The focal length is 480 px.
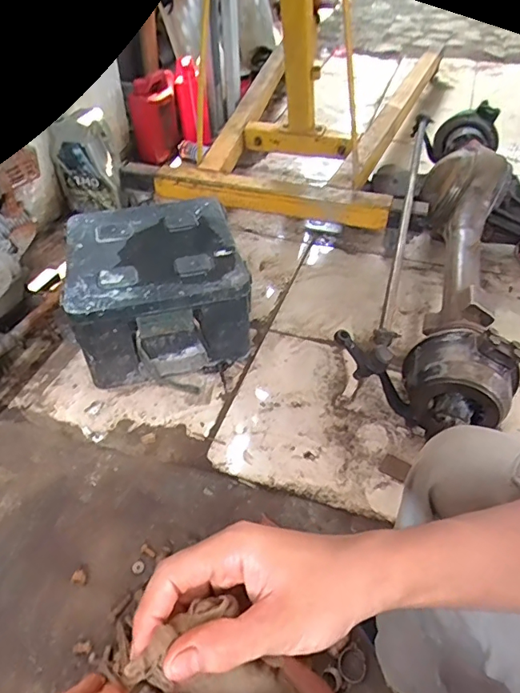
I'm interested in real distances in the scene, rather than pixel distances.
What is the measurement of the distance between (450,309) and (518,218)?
17.28 inches

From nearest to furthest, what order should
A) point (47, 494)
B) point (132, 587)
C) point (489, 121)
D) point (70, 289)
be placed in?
point (132, 587) → point (47, 494) → point (70, 289) → point (489, 121)

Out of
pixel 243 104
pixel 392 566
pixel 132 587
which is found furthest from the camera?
pixel 243 104

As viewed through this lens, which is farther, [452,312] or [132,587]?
[452,312]

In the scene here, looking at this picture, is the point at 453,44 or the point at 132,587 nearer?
the point at 132,587

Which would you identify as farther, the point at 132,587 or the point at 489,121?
the point at 489,121

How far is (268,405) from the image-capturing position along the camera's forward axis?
1.023 metres

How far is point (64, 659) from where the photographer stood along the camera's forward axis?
0.683 meters

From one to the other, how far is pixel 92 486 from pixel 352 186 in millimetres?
982

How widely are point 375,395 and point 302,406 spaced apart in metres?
0.159

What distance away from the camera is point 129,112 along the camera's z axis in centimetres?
164.1

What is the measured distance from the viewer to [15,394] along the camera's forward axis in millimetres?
1055

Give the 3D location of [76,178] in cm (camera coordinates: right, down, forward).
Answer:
(-54.5, -50.0, 143.1)

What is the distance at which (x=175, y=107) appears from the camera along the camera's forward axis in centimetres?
171.9

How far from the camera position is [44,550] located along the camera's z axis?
2.605 ft

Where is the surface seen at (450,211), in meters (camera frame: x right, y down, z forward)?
(0.504, -0.356, 1.274)

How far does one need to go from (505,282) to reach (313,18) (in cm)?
83.9

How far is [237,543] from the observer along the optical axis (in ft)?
0.834

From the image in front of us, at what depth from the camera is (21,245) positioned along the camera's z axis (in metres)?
1.091

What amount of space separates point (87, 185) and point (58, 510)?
0.987 metres

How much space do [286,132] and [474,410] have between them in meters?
1.140

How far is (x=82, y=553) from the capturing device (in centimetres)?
79.1

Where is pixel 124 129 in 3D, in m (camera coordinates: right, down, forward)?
(-0.471, -0.755, 1.676)
